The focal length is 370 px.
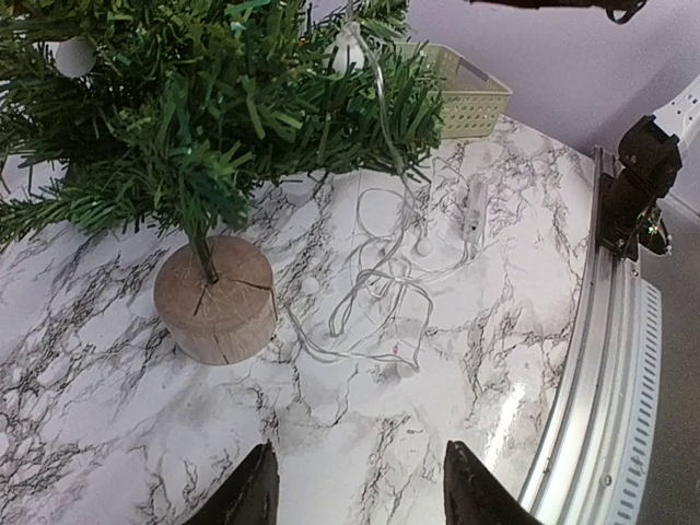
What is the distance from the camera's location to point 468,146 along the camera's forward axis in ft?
1.659

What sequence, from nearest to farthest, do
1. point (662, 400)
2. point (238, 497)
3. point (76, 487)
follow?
point (238, 497) → point (76, 487) → point (662, 400)

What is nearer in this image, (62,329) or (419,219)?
(62,329)

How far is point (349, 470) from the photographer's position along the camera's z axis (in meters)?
0.233

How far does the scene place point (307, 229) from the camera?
369 mm

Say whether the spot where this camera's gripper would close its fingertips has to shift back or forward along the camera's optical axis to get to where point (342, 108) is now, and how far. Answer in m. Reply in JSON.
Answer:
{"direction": "forward", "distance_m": 0.028}

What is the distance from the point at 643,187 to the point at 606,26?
0.322m

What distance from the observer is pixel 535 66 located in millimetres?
570

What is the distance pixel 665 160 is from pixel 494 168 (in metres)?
0.238

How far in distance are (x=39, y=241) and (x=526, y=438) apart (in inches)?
21.38

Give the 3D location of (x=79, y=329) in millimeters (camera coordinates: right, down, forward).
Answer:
(-254, 55, 270)

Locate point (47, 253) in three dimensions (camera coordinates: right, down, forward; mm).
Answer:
(-349, -18, 315)

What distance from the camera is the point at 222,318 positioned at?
0.243 metres

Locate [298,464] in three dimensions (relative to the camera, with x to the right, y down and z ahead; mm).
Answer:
(-41, 137, 233)

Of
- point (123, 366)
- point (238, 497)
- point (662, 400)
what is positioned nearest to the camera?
point (238, 497)

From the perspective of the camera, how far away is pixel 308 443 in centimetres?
24.3

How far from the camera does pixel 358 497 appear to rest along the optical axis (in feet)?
0.727

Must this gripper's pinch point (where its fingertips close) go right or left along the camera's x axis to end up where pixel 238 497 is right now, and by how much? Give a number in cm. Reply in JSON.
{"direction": "left", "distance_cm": 2.6}

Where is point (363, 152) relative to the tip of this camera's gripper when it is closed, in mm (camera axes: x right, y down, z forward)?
(2, -97, 42)

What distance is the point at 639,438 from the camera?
25.5cm

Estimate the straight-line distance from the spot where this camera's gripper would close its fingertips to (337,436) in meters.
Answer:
0.170

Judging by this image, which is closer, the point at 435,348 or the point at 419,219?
the point at 435,348

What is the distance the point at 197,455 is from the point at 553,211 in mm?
478

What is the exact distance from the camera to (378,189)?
1.371 feet

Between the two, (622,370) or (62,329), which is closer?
(62,329)

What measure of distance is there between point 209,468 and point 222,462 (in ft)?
0.036

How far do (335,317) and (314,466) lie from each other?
0.410 ft
